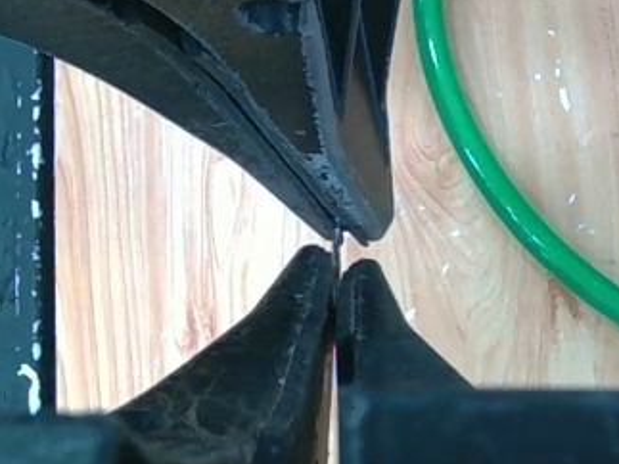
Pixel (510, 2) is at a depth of 12.3 in.
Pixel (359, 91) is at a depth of 5.9 in.
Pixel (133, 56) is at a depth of 4.3 in.
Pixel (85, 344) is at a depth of 13.5 in.
